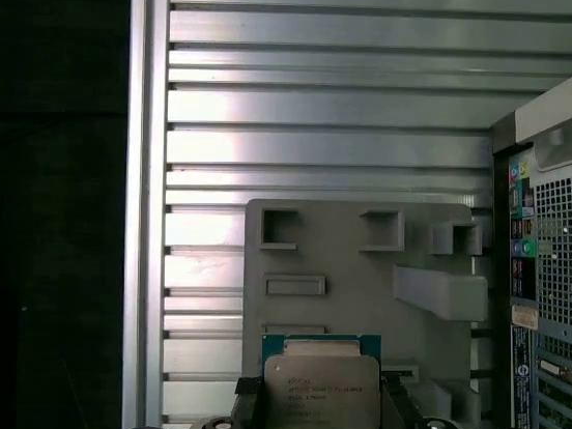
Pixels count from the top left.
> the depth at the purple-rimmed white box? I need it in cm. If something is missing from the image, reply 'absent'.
absent
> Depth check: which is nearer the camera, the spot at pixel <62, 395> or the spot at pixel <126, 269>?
The spot at pixel <126, 269>.
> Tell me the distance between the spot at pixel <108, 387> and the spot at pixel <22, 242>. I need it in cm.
49.6 cm.
